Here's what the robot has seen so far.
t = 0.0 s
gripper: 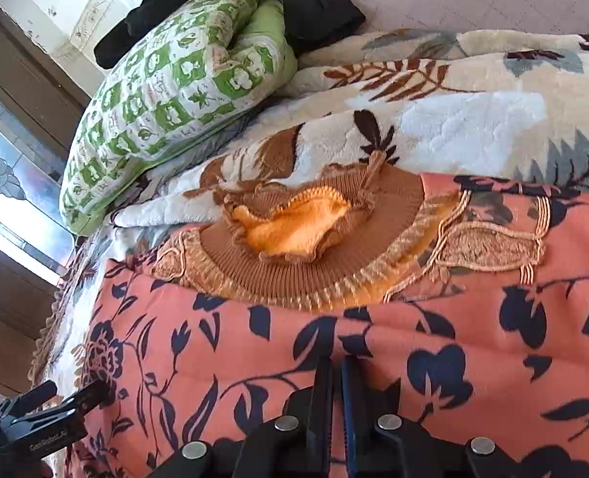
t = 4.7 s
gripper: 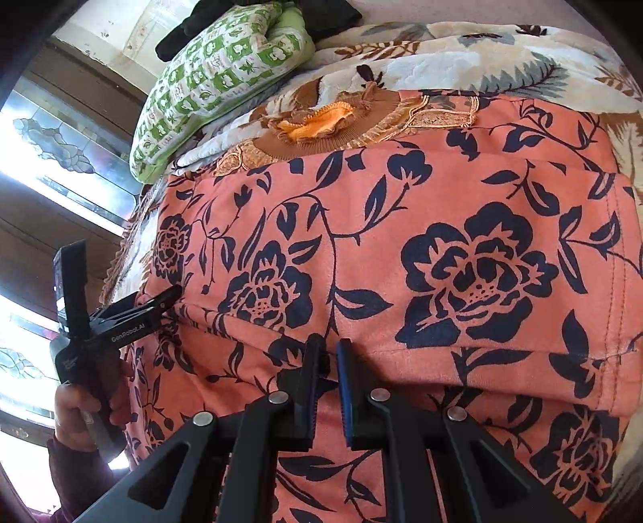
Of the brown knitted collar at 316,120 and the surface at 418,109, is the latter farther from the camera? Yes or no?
No.
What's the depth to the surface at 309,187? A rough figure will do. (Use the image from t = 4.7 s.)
16 centimeters.
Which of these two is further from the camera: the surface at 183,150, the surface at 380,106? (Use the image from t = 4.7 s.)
The surface at 183,150.
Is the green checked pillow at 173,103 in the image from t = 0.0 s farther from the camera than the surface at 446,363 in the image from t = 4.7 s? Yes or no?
Yes.
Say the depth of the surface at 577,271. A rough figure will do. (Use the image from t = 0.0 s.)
8 centimeters.
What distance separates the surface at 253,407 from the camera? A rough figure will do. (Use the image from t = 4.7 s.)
7 centimeters.
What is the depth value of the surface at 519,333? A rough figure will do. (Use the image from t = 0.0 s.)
8 centimeters.
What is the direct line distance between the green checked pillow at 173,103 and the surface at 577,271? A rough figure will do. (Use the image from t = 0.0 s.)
37 centimeters.
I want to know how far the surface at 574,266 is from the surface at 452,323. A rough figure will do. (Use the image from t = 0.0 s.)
6 centimeters.
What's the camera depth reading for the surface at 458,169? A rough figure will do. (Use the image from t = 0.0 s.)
16 centimeters.
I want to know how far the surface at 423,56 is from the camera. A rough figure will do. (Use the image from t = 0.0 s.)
26 centimeters.
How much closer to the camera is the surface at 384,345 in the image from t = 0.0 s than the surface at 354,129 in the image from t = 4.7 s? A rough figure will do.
7 centimeters.
